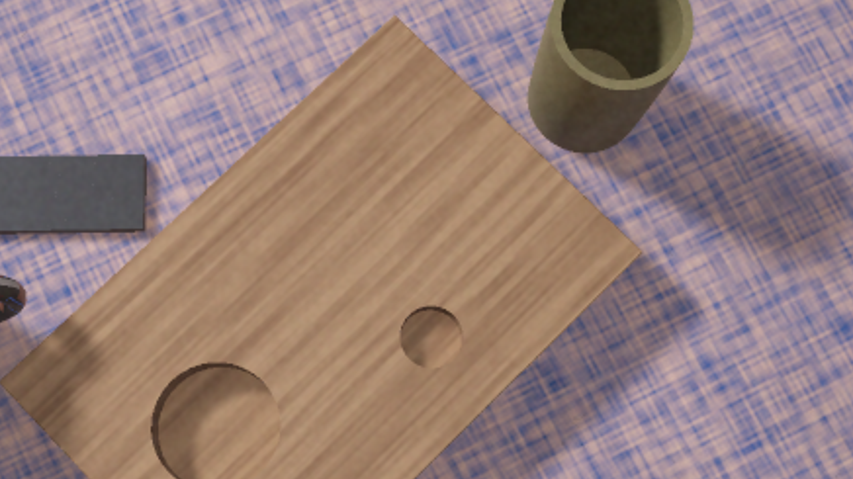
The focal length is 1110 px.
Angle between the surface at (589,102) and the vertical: 1°
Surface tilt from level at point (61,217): 0°
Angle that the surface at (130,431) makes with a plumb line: 90°
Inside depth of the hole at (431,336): 9 mm
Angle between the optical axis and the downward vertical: 15°
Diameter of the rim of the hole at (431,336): 24 mm
